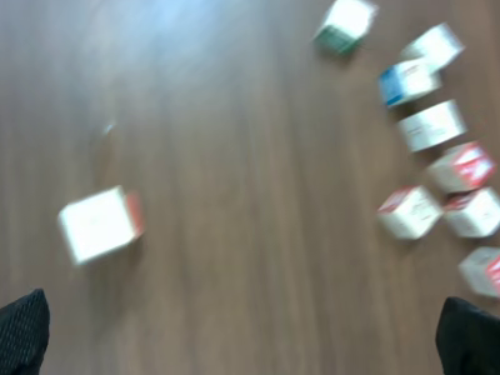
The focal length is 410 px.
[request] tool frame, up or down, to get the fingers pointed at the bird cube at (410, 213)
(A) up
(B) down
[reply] (B) down
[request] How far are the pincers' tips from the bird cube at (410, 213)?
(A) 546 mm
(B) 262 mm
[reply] (B) 262 mm
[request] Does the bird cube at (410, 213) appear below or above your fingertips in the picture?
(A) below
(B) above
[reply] (B) above
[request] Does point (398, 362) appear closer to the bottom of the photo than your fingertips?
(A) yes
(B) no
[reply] (A) yes
